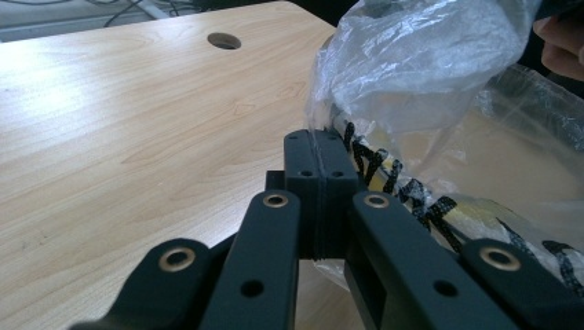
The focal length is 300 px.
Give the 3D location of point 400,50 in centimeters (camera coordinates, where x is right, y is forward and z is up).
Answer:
(5.5, 15.2, 5.9)

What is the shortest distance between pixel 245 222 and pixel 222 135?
24.4 cm

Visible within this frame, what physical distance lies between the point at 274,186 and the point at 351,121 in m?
0.046

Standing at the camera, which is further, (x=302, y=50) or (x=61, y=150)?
(x=302, y=50)

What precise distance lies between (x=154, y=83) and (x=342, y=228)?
1.023 feet

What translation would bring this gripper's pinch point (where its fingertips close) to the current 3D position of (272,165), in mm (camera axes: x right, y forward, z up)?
(-24, 184, -5)

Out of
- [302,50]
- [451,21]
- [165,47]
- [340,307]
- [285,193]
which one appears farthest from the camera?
[302,50]

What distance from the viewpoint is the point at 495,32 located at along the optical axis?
161 millimetres

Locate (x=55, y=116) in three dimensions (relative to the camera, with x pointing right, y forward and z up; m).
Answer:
(-0.211, 0.265, 0.044)

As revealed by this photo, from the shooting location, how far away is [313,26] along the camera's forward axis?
0.553 meters

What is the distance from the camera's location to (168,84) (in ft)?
1.097

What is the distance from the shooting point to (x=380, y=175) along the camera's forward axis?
0.103 m

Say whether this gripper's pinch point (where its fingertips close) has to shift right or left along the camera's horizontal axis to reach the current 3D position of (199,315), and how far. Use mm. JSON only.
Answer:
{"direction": "left", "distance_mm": 22}

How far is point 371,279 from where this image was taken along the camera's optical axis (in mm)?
76

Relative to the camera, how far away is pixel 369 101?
0.136m

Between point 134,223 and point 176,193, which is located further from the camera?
point 176,193

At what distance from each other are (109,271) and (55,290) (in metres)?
0.028

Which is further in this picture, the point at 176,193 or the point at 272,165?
the point at 272,165

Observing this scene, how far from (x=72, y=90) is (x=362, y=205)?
32.8 centimetres

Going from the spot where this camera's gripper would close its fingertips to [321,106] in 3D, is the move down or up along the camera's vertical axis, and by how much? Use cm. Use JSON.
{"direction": "up", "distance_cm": 2.1}

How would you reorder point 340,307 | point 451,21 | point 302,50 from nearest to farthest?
point 451,21 < point 340,307 < point 302,50

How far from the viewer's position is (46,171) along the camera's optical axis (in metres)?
0.228

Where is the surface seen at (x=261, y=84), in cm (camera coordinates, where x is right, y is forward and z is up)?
(-4.0, 38.2, 10.3)

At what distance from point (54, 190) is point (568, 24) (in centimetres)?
36.0

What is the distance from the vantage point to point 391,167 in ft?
0.334

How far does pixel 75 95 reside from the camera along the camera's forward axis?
0.943 feet

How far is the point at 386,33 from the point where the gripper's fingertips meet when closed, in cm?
9.1
